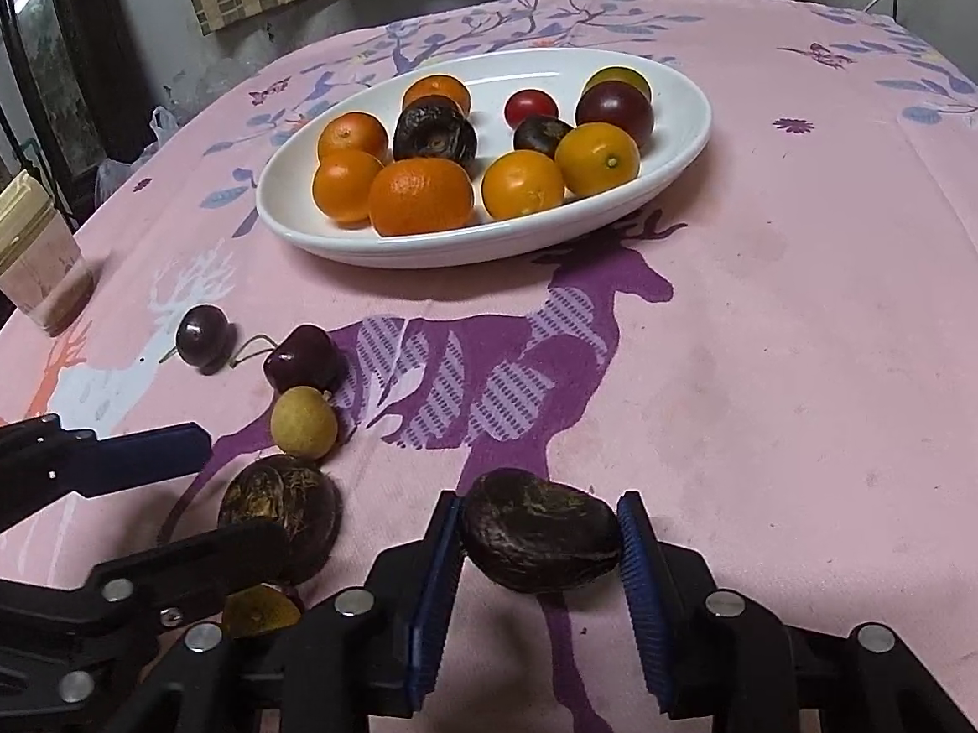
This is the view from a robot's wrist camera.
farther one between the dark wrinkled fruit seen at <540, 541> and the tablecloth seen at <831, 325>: the tablecloth
